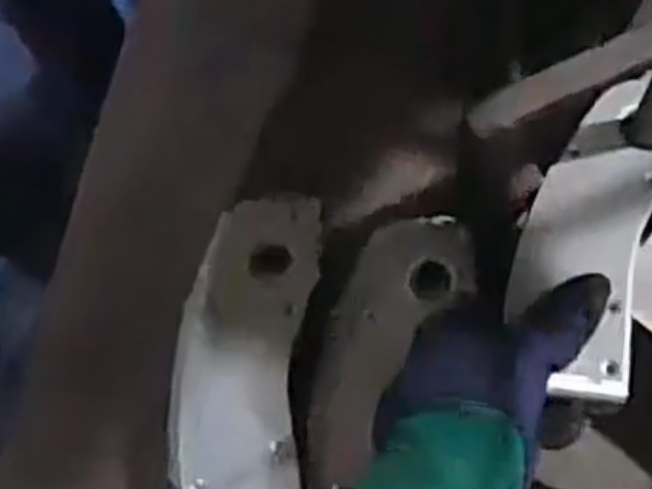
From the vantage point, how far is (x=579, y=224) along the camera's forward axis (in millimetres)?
507

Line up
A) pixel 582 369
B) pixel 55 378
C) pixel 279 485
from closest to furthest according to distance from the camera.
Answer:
pixel 582 369
pixel 279 485
pixel 55 378

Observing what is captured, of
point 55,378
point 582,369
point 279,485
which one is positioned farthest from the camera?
point 55,378

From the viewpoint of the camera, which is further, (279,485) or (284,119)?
(284,119)

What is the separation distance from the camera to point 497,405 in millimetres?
442

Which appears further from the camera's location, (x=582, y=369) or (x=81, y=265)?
(x=81, y=265)

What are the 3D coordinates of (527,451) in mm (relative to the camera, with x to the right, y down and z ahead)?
(88, 90, 449)

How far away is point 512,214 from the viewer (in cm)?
50.8

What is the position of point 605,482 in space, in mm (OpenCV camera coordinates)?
(147, 125, 539)

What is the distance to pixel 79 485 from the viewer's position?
637 millimetres

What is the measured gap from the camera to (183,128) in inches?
27.05

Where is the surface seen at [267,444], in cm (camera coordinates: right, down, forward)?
(-3.0, 10.5, 56.2)

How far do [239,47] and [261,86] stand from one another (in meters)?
0.029

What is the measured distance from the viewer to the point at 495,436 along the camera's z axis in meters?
0.441

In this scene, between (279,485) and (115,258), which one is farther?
(115,258)

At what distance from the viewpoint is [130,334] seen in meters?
0.666

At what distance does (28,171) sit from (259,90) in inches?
18.76

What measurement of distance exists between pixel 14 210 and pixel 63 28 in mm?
192

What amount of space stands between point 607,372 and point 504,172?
108 millimetres

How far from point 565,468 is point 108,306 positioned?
298 mm

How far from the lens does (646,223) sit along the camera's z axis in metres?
0.500

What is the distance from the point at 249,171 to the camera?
0.698 m

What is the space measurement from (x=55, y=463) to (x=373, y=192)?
25.0 cm
